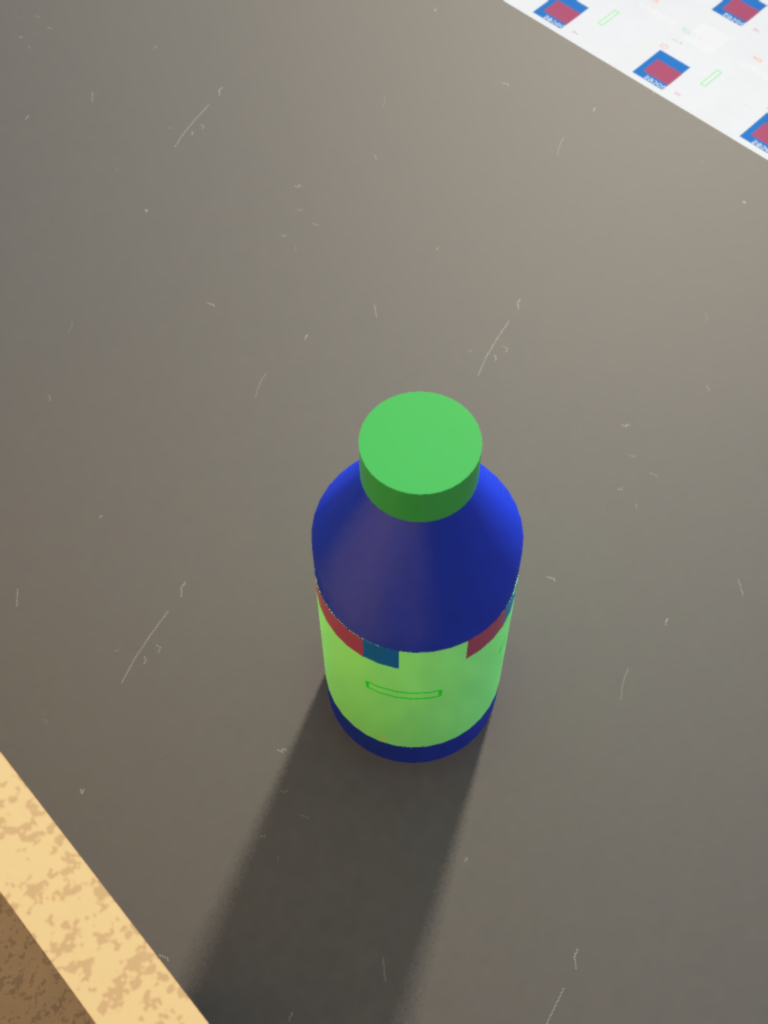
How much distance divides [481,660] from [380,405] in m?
0.091

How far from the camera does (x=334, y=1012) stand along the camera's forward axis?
38.0 cm

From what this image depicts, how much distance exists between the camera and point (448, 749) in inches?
16.36

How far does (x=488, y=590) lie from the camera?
33.4cm

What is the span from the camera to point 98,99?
582 millimetres

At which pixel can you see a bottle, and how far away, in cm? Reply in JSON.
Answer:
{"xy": [415, 581], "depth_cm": 32.4}

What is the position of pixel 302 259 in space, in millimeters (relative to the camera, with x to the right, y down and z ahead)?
(-34, -105, 532)

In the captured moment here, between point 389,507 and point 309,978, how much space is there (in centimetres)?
16.3

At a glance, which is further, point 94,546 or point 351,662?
point 94,546

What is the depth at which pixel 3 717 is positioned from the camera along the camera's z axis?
0.429 metres

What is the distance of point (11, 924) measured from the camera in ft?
1.282

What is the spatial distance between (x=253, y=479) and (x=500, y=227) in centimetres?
16.0

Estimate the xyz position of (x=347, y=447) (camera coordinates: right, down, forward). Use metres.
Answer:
(-0.014, -0.024, 0.484)

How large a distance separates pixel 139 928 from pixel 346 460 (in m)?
0.183

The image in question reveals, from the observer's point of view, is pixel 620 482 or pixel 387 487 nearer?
pixel 387 487

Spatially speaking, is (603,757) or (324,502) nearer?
(324,502)

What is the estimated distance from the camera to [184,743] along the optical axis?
42.4cm

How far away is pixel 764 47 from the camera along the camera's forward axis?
1735mm
